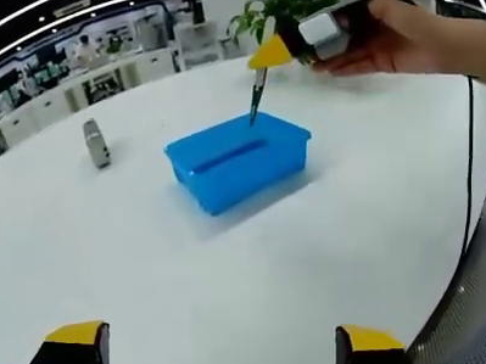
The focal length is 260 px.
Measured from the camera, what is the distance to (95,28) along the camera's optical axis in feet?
12.837

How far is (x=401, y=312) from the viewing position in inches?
6.86

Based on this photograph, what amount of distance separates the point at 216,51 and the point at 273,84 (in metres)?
2.300

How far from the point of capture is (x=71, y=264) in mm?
252

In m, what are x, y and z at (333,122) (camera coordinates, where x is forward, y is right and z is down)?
(0.472, 0.176, -0.118)

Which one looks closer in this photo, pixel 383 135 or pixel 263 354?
pixel 263 354

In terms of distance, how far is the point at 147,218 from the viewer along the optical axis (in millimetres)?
307

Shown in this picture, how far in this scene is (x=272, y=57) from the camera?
0.720ft

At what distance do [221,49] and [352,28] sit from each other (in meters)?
2.850

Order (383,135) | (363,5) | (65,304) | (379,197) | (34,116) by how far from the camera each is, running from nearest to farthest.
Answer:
(363,5) < (65,304) < (379,197) < (383,135) < (34,116)

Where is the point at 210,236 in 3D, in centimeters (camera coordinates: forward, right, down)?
(27.4, -3.6, 6.0)

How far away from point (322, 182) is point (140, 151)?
1.088 ft

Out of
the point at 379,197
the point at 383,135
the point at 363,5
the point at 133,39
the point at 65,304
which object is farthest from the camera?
the point at 133,39

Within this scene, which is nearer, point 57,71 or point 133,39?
point 57,71

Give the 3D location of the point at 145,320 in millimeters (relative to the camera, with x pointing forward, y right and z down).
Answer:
(196, -87, 125)

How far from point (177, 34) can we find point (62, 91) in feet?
4.348

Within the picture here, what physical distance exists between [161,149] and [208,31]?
2618mm

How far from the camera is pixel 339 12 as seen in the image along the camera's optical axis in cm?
17.1

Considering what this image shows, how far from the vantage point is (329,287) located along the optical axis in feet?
0.684

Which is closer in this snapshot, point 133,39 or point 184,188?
point 184,188

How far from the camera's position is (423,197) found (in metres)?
0.282

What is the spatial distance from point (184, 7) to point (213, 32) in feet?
9.747

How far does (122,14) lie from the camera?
403.9cm
